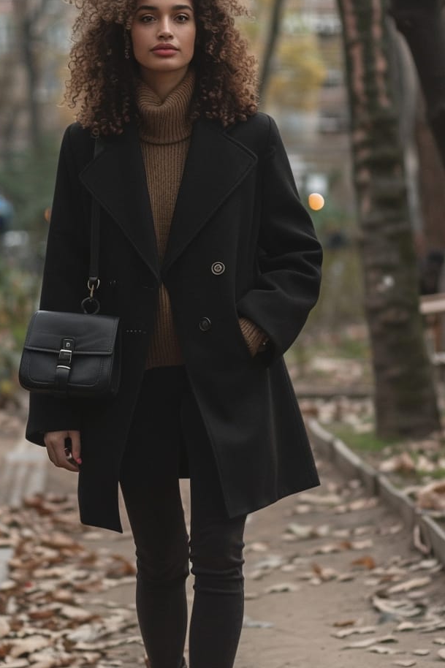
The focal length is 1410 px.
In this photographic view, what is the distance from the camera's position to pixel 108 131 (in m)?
3.73

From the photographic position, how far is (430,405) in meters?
8.63

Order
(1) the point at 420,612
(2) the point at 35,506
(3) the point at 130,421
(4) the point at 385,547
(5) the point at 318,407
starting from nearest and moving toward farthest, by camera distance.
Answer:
(3) the point at 130,421
(1) the point at 420,612
(4) the point at 385,547
(2) the point at 35,506
(5) the point at 318,407

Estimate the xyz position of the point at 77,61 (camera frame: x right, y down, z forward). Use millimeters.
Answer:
(-396, -742, 3855)

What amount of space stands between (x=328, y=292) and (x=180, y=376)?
13.5 meters

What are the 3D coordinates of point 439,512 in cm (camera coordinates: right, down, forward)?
(100, 82, 648)

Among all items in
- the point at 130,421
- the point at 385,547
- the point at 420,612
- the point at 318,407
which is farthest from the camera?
the point at 318,407

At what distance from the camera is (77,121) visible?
383 centimetres

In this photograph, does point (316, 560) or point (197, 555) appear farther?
point (316, 560)

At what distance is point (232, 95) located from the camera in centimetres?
377

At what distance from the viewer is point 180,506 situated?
3.84 metres

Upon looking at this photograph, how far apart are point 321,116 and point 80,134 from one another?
75.0m

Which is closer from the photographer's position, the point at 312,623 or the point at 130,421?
the point at 130,421

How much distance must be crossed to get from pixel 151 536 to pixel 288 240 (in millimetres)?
886

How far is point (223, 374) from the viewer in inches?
142

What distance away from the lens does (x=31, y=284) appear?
478 inches

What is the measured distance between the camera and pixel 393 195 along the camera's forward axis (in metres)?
8.67

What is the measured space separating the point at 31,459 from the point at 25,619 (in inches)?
137

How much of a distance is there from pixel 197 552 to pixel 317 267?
0.81 m

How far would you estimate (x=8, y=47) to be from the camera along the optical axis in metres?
46.3

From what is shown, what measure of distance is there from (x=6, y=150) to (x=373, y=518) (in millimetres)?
30906

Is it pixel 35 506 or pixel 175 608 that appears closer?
pixel 175 608

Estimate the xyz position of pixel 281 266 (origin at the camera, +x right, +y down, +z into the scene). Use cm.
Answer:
(16, -18, 371)
